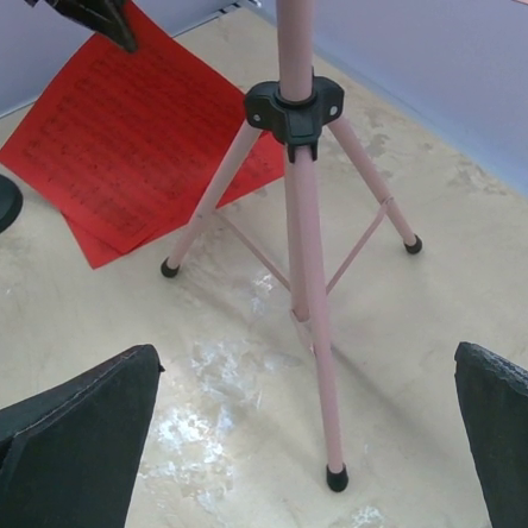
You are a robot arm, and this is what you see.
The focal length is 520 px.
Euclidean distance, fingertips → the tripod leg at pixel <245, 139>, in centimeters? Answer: 24.8 centimeters
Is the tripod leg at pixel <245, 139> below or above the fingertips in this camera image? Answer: above
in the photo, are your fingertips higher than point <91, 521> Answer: yes
